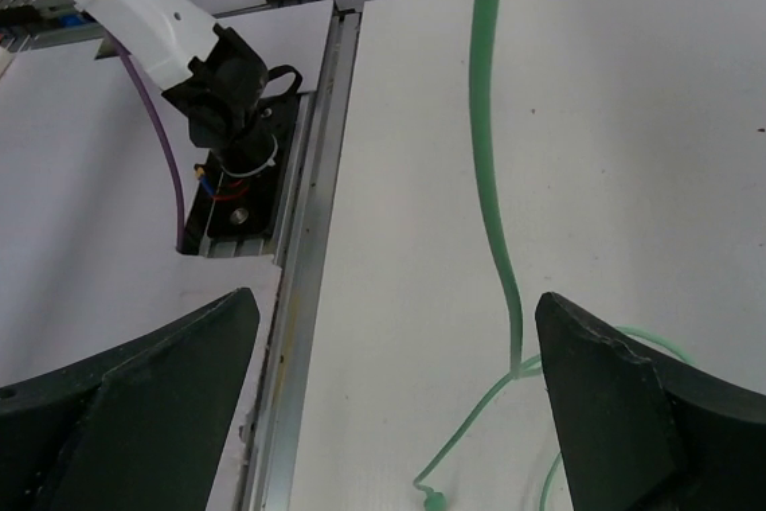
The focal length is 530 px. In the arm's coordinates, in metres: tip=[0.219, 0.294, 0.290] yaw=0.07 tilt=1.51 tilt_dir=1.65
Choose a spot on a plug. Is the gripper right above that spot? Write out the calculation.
Plug: pixel (430, 502)
Spot straight below the gripper: (470, 490)
Error right in the image ≈ -0.028 m
Error up in the image ≈ -0.007 m
Image right, in the arm's axes = (cos(yaw), sin(yaw)) = (cos(0.07), sin(0.07)) = (0.998, 0.070)
Image up, in the arm's axes = (-sin(yaw), cos(yaw)) = (-0.070, 0.998)
Move = error right * image right + error up * image up = -0.028 * (0.998, 0.070) + (-0.007) * (-0.070, 0.998) = (-0.027, -0.009) m
Goal = tip + move = (0.219, 0.294) + (-0.027, -0.009) = (0.192, 0.285) m
Length of the move = sqrt((-0.027)^2 + (-0.009)^2) = 0.028 m
Lined up (within 0.02 m)? 0.028 >= 0.02, so no
